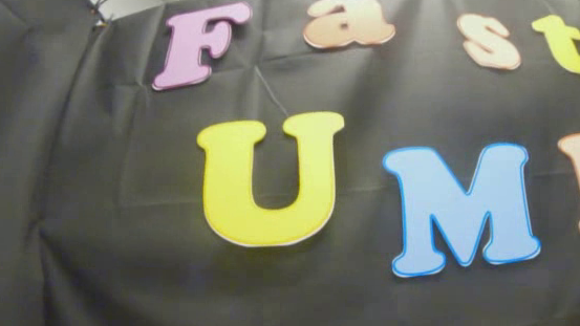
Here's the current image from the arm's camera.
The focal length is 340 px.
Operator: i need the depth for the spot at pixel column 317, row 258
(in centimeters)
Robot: 67.7cm
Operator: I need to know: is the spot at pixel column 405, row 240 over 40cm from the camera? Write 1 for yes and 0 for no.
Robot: 1
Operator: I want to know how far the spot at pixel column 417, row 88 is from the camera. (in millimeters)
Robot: 800mm
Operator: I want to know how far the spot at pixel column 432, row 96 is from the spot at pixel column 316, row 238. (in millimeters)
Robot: 493mm
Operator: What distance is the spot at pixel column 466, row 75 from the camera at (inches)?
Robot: 31.3in
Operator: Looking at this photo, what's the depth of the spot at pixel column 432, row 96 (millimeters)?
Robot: 783mm
